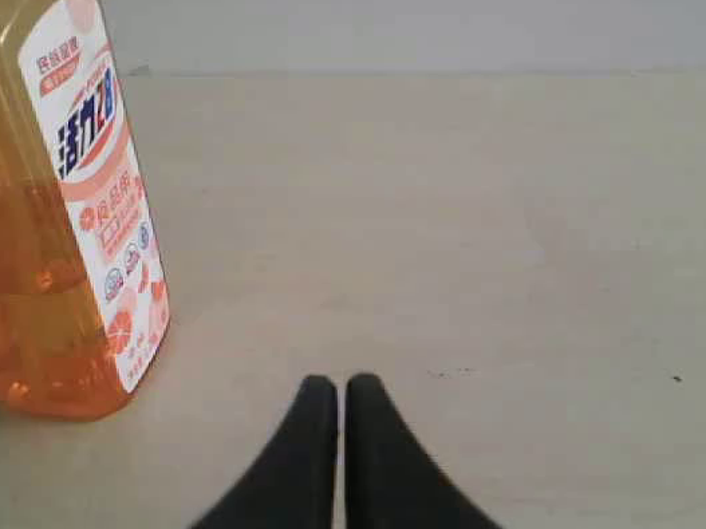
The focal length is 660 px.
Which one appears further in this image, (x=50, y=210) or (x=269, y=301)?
(x=269, y=301)

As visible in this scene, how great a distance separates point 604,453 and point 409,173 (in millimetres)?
257

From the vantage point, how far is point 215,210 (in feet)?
1.539

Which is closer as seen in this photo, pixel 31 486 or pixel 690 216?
pixel 31 486

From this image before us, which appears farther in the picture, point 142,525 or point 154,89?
point 154,89

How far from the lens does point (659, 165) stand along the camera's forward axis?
20.00 inches

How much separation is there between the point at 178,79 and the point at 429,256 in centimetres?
35.1

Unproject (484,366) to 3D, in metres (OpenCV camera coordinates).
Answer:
(0.070, 0.055, 0.357)

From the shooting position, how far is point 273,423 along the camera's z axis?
1.084 ft

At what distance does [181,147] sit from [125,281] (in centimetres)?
24.1

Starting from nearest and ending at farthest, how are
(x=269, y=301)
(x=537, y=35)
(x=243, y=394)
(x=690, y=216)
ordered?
1. (x=243, y=394)
2. (x=269, y=301)
3. (x=690, y=216)
4. (x=537, y=35)

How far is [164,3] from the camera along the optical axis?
0.606 m

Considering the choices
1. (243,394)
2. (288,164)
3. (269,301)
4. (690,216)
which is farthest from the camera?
(288,164)

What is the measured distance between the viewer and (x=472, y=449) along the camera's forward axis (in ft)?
1.046

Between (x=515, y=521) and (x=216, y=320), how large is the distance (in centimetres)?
19.4

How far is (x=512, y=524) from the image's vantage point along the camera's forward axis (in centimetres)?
29.0

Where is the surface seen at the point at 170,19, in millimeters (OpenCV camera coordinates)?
(-171, -230, 616)

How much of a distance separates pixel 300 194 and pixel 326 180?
27mm

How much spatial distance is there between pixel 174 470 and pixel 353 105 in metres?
0.379

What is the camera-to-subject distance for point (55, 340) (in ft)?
0.999

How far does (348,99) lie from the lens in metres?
0.601

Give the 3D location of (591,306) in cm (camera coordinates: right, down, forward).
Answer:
(14.0, 2.4, 39.2)

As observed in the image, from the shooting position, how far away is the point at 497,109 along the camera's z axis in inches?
22.96
